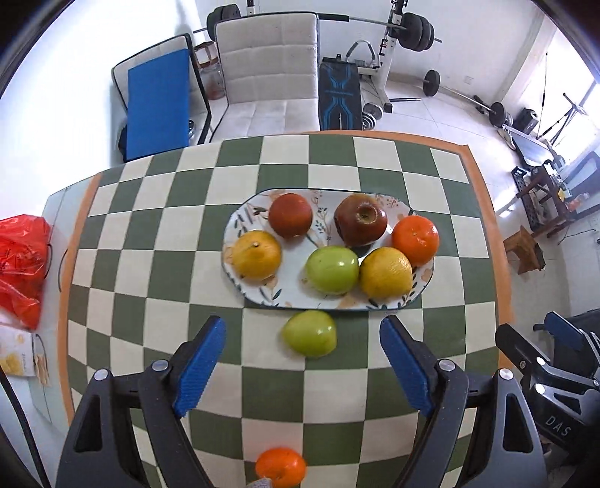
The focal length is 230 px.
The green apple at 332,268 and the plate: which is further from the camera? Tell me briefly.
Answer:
The plate is deeper.
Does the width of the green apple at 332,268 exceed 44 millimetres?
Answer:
Yes
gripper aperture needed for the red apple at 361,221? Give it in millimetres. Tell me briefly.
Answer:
Looks like 59 millimetres.
